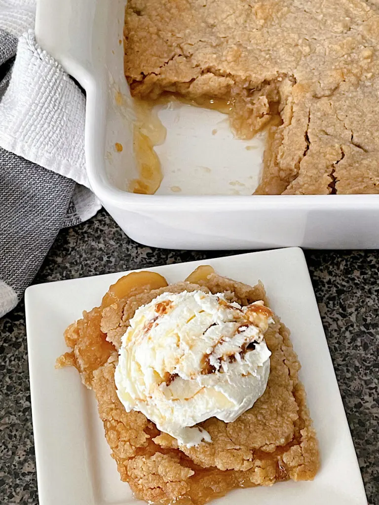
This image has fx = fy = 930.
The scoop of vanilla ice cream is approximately 64 millimeters in width.
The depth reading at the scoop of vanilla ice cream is 347 millimeters.
